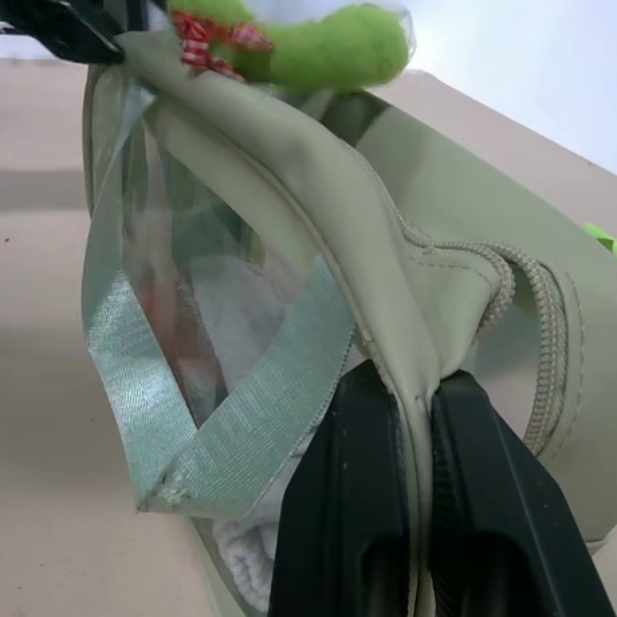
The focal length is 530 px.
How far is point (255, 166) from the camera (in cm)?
12.6
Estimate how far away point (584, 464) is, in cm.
10.7
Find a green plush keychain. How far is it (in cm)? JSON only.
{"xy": [357, 47], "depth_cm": 16.5}
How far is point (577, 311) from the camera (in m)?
0.100
